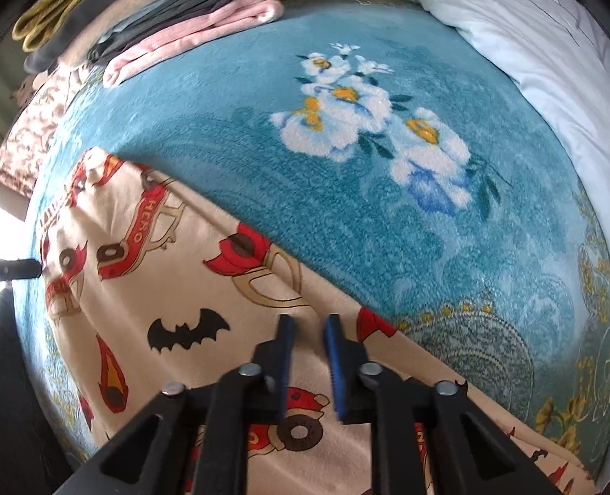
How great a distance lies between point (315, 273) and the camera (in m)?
0.132

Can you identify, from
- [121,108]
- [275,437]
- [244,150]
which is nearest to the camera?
[275,437]

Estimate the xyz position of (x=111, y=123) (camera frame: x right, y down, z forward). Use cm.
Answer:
(-28.5, -18.7, 25.4)

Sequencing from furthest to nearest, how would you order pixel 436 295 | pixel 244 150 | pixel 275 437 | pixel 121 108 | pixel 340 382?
1. pixel 121 108
2. pixel 244 150
3. pixel 436 295
4. pixel 275 437
5. pixel 340 382

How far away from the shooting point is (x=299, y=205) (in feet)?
0.535

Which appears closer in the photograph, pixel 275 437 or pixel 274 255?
pixel 275 437

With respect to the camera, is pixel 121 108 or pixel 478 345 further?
pixel 121 108

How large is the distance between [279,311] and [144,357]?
0.298 feet

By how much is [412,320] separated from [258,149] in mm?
164

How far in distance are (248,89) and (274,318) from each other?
0.234m

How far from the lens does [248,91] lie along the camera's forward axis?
22.4cm

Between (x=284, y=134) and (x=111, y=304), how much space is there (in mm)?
184

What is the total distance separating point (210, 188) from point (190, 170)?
0.032 m

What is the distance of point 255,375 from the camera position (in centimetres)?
7.1

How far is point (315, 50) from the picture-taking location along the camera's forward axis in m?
0.250

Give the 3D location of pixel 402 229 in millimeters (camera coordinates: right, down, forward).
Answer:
(61, -12, 150)

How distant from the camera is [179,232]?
15.2cm

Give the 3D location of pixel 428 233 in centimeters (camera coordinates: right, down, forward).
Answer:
(7.9, -1.0, 14.7)

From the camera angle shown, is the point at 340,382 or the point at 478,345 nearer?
the point at 340,382

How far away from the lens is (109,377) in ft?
0.362

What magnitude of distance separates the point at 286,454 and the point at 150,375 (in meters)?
0.089

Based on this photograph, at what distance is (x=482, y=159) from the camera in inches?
6.46

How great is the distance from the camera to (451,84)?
20.4 cm
